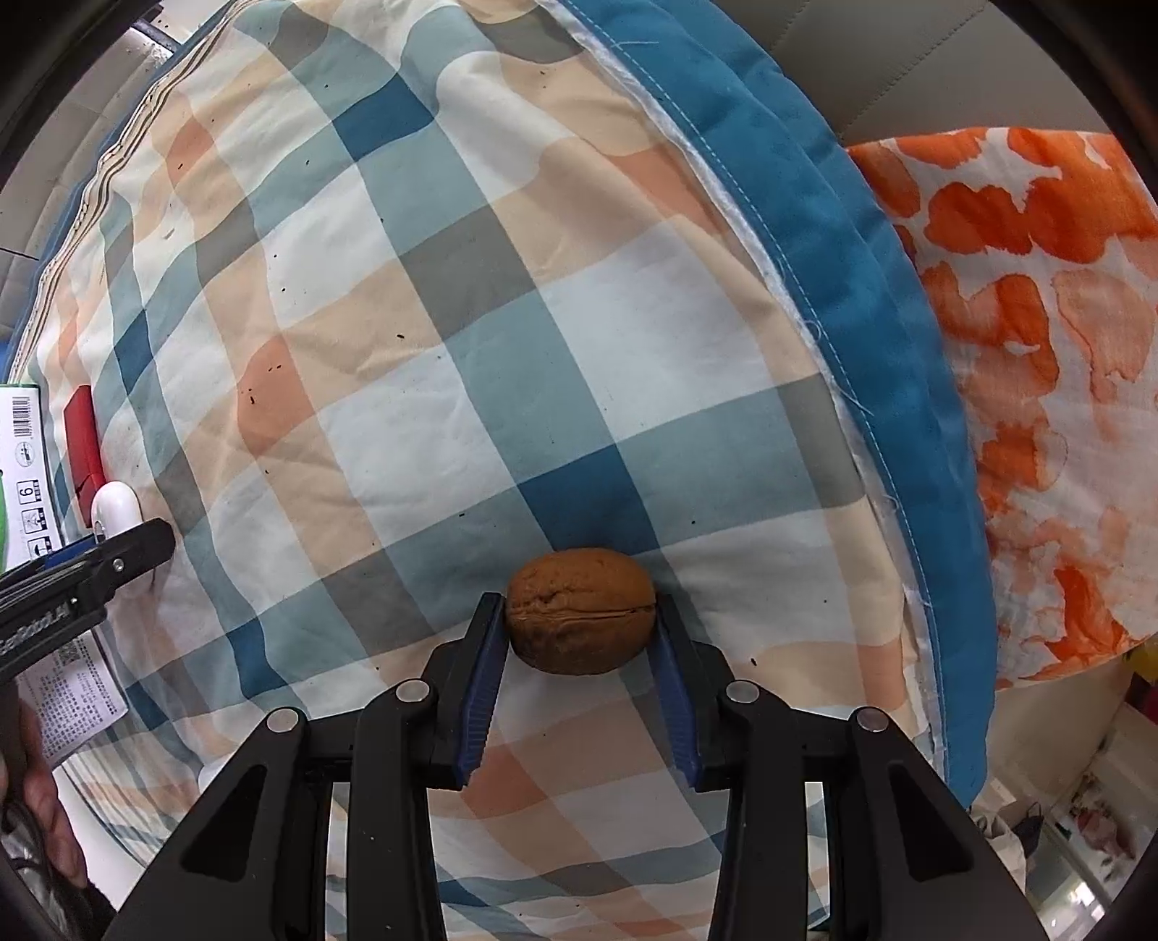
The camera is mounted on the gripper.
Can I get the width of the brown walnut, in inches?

approx. 1.5 inches

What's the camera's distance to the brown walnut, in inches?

approx. 4.0 inches

